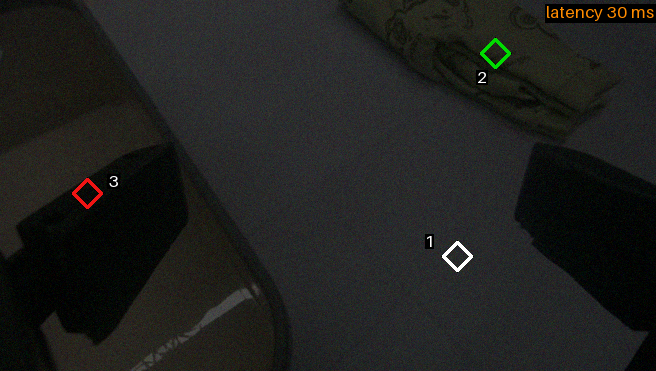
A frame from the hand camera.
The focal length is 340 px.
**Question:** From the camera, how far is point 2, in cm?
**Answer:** 26 centimeters

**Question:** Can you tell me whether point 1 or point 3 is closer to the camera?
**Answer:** point 3

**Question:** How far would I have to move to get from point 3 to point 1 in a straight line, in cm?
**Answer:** 21 centimeters

